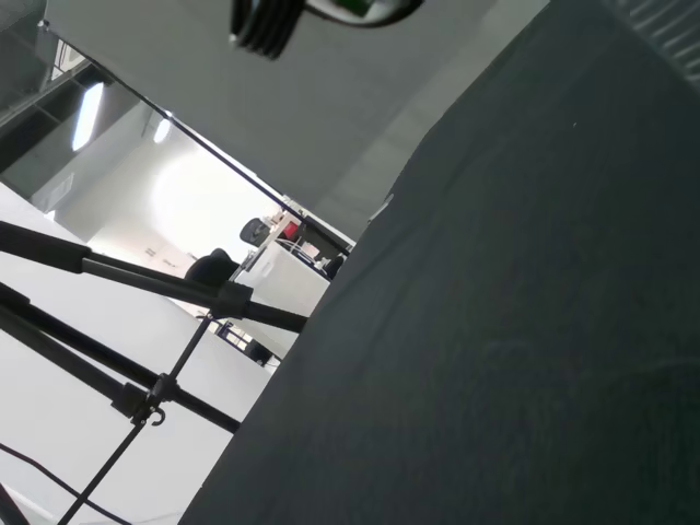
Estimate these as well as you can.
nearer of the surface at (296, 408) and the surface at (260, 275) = surface at (296, 408)
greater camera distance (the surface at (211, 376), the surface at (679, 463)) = surface at (211, 376)
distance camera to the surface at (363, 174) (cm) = 207
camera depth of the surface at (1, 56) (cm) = 545
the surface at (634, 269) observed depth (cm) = 19
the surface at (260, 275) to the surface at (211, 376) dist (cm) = 39
